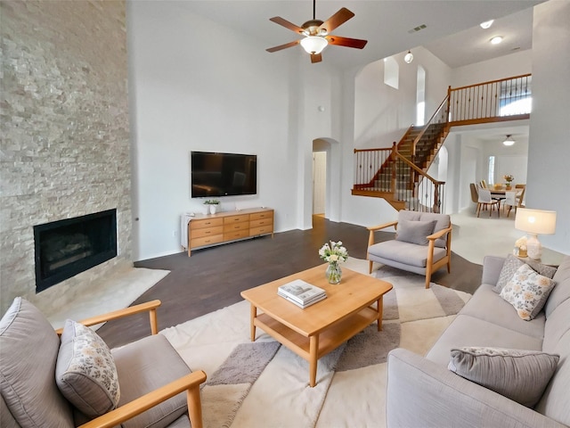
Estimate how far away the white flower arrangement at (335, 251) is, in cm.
261.1
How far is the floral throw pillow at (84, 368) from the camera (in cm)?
116.9
